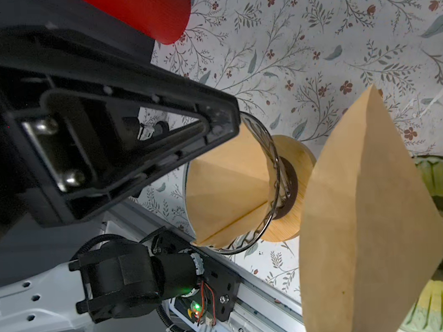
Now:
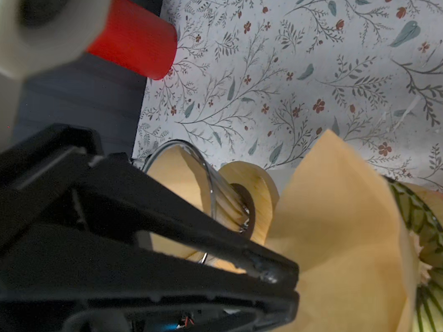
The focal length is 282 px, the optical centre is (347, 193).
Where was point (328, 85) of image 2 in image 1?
[356, 68]
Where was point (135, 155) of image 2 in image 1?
[142, 120]
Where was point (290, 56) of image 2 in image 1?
[317, 35]
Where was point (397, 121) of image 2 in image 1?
[424, 109]
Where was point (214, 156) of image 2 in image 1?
hidden
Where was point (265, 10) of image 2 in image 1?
out of view
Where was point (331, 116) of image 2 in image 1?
hidden
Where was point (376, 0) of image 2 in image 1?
out of view
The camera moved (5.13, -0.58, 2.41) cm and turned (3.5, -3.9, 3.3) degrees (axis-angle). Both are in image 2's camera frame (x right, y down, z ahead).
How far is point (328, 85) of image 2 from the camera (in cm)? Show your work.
In image 1: (356, 68)
Lens distortion: small, but non-square pixels can throw off triangulation
Depth ≈ 33.9 cm
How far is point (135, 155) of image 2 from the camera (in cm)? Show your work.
In image 1: (142, 120)
Lens distortion: small, but non-square pixels can throw off triangulation
Depth ≈ 57.0 cm
